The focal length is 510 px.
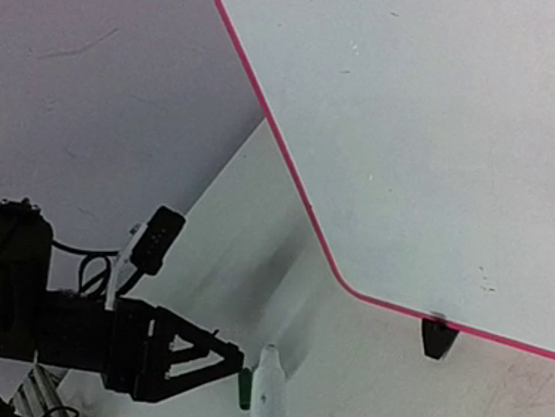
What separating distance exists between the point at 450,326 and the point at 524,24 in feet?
0.75

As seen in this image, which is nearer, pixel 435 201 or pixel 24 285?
pixel 435 201

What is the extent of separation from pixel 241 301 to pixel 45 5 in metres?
0.46

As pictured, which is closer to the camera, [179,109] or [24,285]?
[24,285]

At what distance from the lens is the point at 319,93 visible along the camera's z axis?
0.31m

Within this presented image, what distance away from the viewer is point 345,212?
0.36 meters

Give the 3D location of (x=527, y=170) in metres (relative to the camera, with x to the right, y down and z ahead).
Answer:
(0.124, -0.021, 0.235)

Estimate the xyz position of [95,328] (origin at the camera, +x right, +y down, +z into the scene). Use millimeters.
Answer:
(-131, 85, 348)

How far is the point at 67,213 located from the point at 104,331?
364 mm

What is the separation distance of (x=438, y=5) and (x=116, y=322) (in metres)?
0.28

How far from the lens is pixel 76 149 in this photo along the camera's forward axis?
25.83 inches

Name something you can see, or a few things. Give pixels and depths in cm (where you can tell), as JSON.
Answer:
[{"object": "whiteboard", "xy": [520, 133], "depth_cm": 22.9}, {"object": "green cap", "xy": [247, 389]}]

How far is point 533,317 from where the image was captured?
0.28 meters

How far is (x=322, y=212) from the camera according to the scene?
0.39 meters

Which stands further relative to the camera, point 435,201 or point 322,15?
point 435,201

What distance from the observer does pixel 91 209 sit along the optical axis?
2.237ft

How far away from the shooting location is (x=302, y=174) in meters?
0.37

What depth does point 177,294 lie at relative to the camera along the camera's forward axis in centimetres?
62.1
